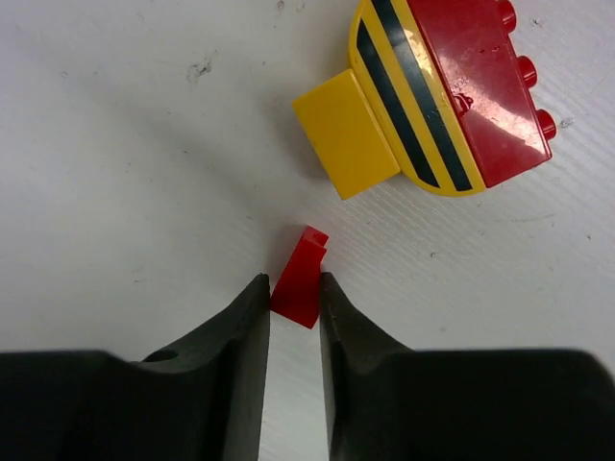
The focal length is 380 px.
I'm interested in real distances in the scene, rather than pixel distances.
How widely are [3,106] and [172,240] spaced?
0.078 metres

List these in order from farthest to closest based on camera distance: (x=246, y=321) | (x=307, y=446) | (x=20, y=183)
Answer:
(x=307, y=446) > (x=20, y=183) > (x=246, y=321)

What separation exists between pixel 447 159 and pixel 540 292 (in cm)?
8.2

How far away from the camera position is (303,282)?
140 millimetres

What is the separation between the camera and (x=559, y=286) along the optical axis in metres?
0.147

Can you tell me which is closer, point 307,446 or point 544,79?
point 544,79

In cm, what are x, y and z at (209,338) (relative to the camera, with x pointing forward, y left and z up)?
(8.5, 2.2, -2.4)

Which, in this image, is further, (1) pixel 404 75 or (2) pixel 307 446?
(2) pixel 307 446

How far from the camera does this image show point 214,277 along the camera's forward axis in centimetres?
15.6

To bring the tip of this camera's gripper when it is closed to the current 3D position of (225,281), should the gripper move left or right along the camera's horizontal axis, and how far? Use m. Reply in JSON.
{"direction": "left", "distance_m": 0.029}

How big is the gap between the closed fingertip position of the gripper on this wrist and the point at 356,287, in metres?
0.024

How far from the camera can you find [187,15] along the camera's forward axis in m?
0.126

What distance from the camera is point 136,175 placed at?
0.144 meters

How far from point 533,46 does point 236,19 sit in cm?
9.8

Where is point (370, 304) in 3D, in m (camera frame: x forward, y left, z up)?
(0.155, -0.025, -0.029)

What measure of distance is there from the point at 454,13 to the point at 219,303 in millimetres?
130

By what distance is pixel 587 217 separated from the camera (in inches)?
5.44

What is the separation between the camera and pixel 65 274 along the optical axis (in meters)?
0.160

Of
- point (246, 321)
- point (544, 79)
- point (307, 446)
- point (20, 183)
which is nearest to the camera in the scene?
point (246, 321)

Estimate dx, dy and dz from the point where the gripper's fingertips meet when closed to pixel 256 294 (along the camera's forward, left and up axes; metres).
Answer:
(-0.031, 0.011, 0.000)

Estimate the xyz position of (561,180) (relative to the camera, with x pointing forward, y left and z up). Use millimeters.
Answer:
(135, -90, 19)

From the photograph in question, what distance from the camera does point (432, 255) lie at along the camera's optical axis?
0.147 m

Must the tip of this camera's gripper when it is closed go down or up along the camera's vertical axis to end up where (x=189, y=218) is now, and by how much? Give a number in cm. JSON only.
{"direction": "up", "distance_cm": 2.5}

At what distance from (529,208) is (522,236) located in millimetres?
11

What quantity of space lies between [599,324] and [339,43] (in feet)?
0.486

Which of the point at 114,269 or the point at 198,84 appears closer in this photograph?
the point at 198,84

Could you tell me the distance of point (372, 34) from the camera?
96 millimetres
